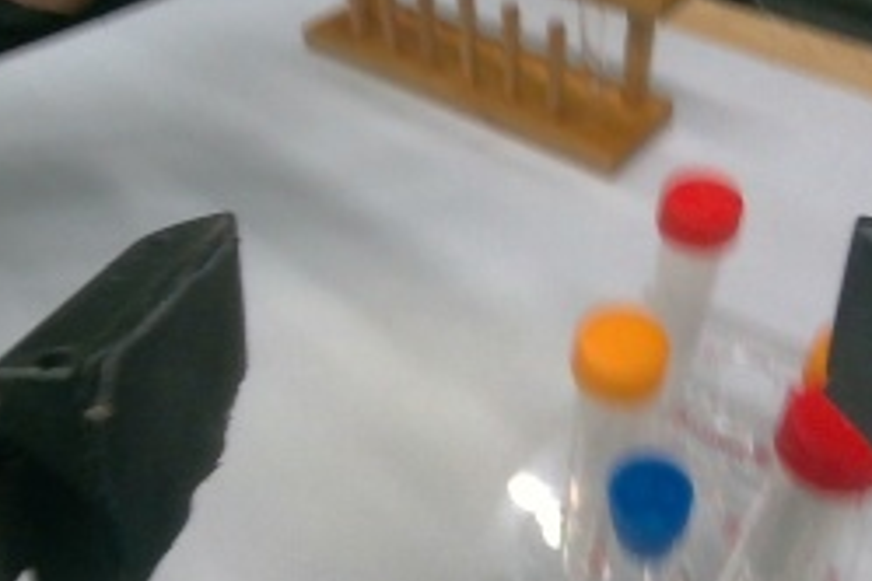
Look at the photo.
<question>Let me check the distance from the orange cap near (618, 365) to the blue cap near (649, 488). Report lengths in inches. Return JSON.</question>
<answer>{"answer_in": 1.1}</answer>
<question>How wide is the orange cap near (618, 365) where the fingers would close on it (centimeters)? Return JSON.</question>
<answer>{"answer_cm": 1.9}</answer>
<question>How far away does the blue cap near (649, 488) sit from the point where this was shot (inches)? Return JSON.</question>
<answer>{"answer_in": 5.7}</answer>
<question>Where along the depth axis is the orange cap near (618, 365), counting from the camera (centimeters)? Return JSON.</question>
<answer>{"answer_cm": 16.3}</answer>
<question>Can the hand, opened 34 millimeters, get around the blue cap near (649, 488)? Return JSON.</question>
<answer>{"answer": true}</answer>
